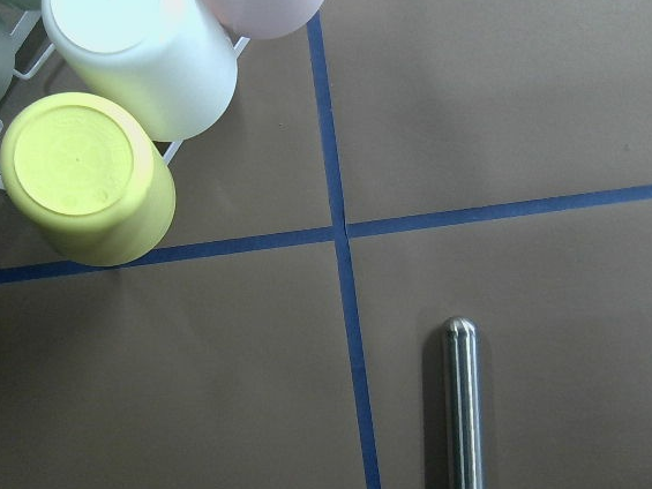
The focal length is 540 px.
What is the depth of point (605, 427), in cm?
37.4
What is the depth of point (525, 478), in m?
0.373
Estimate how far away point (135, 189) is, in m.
0.215
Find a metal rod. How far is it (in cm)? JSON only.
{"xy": [459, 330], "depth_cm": 35.4}
